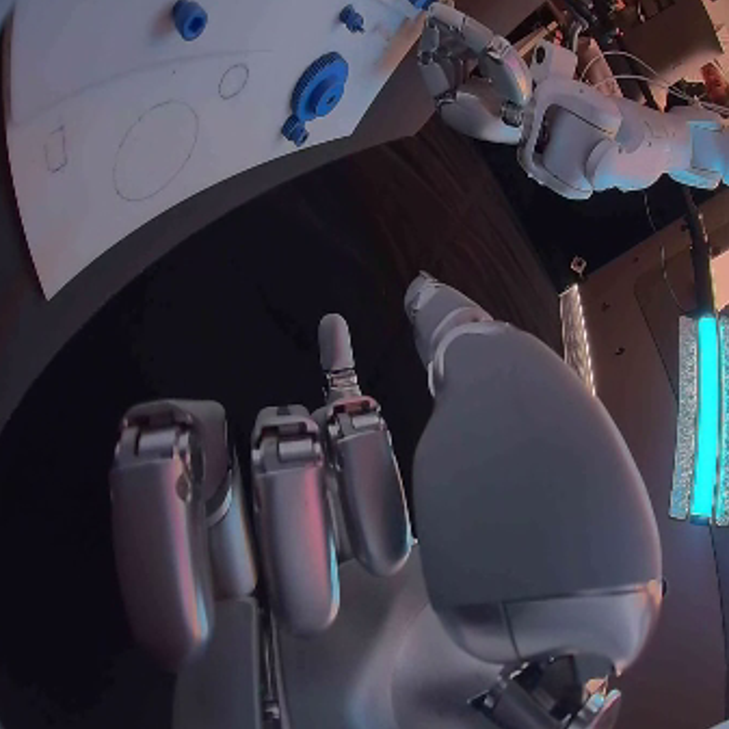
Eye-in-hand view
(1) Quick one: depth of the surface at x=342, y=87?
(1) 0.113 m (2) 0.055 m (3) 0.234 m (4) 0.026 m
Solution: (3)
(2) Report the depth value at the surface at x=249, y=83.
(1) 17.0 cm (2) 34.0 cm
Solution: (1)
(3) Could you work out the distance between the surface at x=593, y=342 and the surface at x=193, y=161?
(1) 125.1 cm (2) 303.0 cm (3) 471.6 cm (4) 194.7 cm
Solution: (2)
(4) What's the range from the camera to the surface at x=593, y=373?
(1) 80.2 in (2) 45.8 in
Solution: (1)
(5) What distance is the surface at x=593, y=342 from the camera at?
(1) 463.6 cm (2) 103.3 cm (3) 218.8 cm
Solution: (3)
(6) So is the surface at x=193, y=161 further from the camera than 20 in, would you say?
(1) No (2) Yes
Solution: (1)
